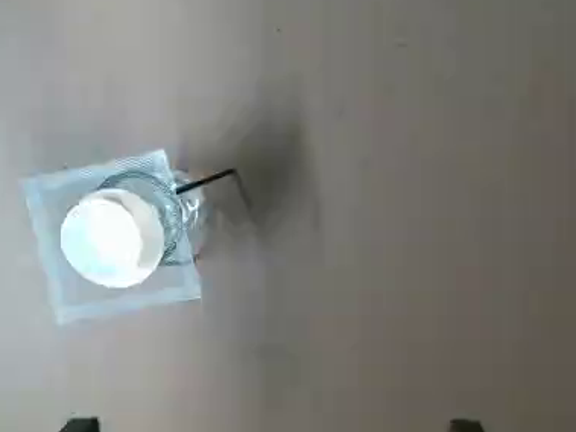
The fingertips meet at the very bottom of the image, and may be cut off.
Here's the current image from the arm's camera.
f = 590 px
**Please state the horizontal and vertical adjustment that aligns the gripper's axis with the cup at (110, 235).**
Left 0.158 m / up 0.004 m.

